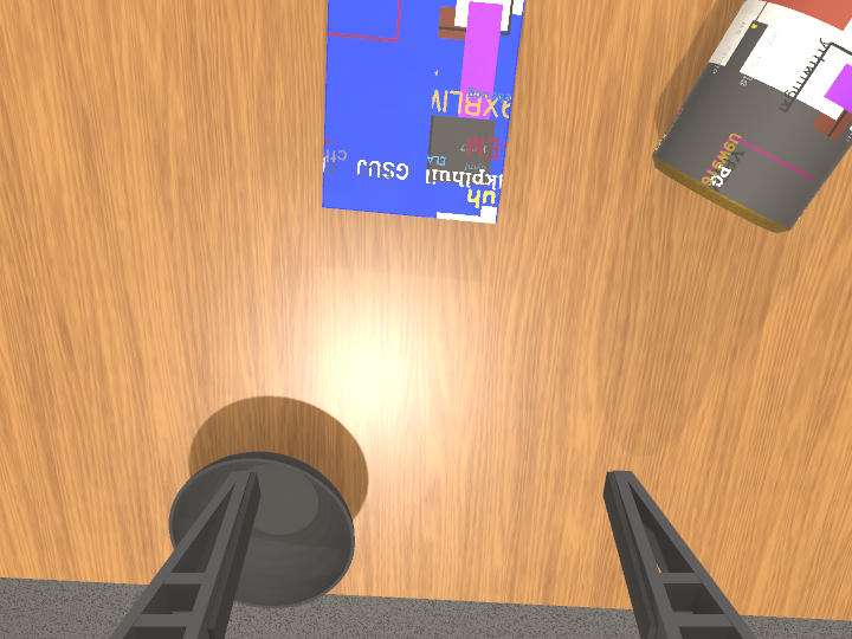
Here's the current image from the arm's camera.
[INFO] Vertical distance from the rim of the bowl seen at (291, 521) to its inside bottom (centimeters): 3.7 centimetres
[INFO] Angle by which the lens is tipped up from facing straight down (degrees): 23 degrees
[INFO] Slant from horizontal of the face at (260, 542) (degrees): 40 degrees
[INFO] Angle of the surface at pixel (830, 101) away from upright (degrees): 85 degrees
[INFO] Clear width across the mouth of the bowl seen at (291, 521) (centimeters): 11.0 centimetres
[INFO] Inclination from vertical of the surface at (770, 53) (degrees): 45 degrees
